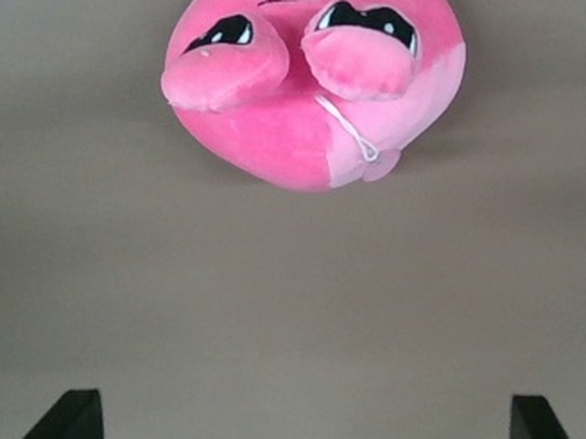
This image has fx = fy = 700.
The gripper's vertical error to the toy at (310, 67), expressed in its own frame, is 8.4 centimetres up.
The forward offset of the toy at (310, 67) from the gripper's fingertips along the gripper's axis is 16.8 centimetres.
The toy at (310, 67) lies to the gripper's left.
